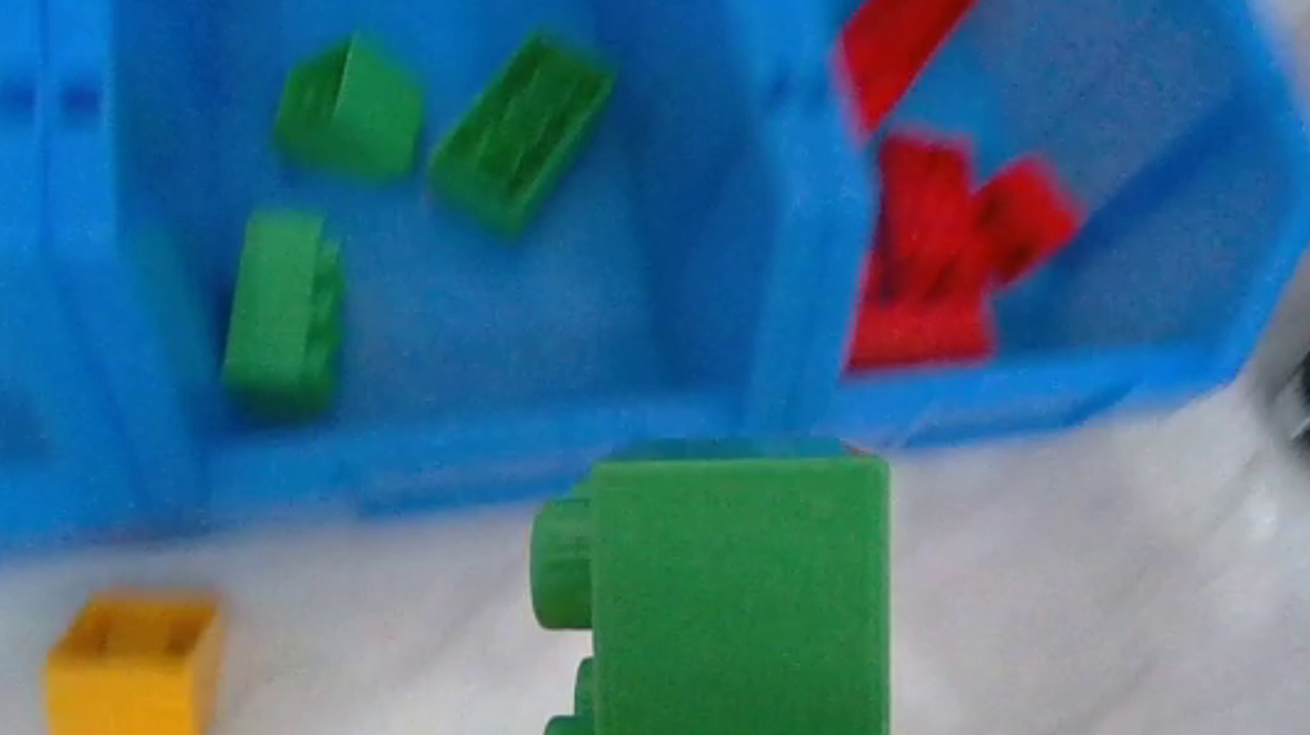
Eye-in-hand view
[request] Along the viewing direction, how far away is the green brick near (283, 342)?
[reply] ~25.4 centimetres
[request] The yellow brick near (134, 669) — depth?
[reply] ~22.4 centimetres
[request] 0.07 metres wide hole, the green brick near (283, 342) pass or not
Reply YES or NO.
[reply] YES
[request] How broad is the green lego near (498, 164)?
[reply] ~3.5 centimetres
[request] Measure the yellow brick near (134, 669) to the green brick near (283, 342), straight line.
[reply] ~8.7 centimetres
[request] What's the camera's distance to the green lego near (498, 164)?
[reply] ~30.6 centimetres
